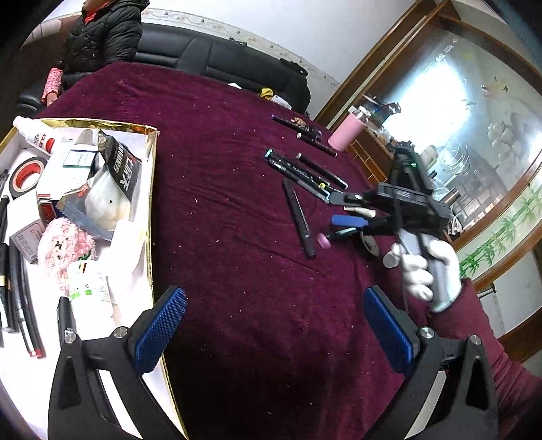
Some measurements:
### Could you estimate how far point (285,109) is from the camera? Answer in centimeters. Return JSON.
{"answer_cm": 63.4}

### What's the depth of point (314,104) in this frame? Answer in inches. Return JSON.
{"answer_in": 64.8}

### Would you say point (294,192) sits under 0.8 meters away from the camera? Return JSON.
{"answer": true}

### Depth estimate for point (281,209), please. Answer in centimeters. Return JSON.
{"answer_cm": 29.7}

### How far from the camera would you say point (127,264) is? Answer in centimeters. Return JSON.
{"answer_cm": 12.5}

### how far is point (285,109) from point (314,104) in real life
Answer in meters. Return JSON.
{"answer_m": 1.305}

